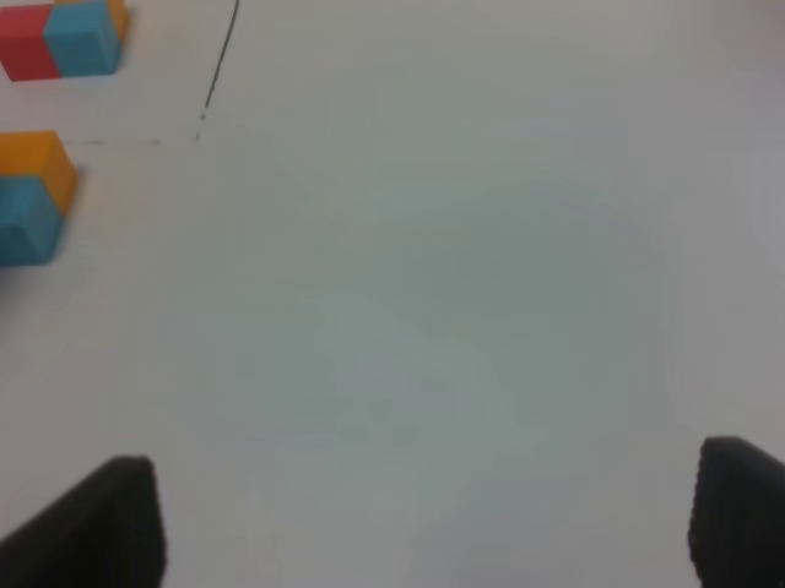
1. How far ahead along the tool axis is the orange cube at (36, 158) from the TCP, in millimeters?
327 millimetres
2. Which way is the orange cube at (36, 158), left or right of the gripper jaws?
left
